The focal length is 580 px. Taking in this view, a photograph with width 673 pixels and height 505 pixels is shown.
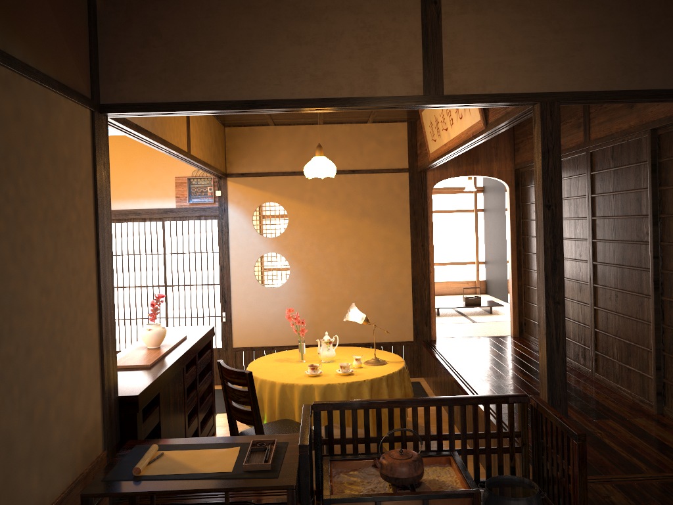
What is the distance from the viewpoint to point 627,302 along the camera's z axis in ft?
14.7

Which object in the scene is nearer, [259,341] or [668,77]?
[668,77]

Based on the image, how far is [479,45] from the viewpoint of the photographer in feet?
9.84

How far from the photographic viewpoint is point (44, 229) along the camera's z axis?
92.7 inches

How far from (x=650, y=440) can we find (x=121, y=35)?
3.86 meters

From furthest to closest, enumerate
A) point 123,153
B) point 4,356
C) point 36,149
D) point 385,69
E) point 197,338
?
point 123,153 → point 197,338 → point 385,69 → point 36,149 → point 4,356

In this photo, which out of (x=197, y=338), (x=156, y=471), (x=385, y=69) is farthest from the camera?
(x=197, y=338)

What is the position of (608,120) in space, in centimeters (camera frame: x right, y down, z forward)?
(217, -92, 464)

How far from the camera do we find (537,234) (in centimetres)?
309

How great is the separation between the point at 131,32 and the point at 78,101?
51cm

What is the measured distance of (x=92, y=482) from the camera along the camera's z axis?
248 centimetres

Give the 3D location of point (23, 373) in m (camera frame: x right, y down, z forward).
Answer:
(-1.16, 0.51, 2.16)

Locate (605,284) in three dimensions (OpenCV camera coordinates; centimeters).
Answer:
(223, 40, 482)

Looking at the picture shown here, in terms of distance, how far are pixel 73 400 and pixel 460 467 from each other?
5.72 feet

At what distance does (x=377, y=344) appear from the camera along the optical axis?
6907mm

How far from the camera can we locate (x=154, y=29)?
2959 mm

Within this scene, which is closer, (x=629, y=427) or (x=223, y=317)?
(x=629, y=427)

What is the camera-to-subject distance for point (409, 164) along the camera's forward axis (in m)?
6.88

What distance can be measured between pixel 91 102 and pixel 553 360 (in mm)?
2666

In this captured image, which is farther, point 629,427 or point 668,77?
point 629,427

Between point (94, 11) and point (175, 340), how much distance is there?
250 cm

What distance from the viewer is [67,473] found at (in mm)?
2490

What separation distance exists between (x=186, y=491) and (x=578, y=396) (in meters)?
3.33
